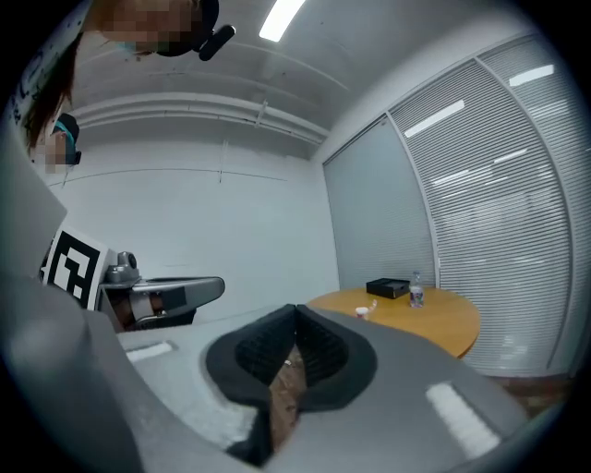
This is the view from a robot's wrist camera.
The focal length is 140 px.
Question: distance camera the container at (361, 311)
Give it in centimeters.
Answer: Roughly 53.4 centimeters.

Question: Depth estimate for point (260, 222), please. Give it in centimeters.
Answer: 160.5 centimeters, roughly.

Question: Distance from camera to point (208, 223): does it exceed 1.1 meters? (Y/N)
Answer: Y

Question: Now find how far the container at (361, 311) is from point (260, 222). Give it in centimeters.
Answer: Just about 137.3 centimeters.

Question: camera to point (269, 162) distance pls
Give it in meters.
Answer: Depth: 1.848 meters.

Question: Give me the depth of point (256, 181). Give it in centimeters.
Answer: Close to 169.1 centimeters.

